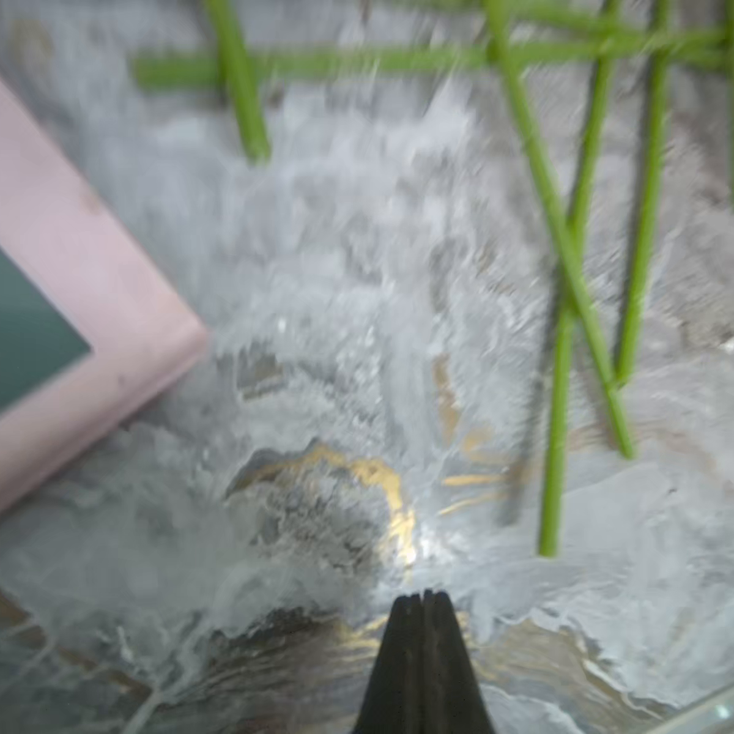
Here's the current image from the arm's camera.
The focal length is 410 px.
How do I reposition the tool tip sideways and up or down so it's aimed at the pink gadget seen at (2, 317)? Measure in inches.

Approximately 3.2 in left and 2.4 in up.

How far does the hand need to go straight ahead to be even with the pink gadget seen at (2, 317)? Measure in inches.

Close to 0.5 in.

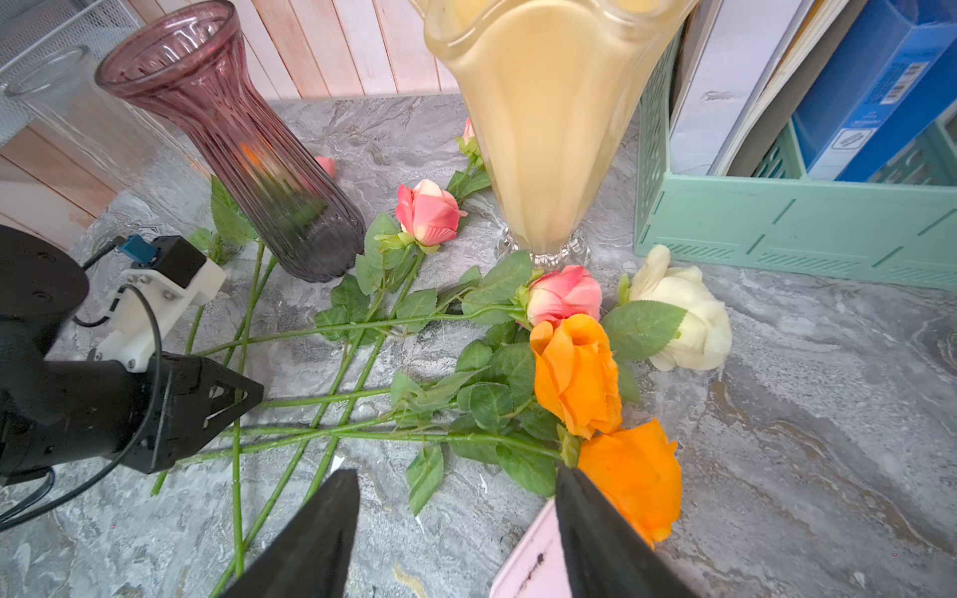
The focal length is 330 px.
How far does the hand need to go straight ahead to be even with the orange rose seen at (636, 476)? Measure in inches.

Close to 2.6 in.

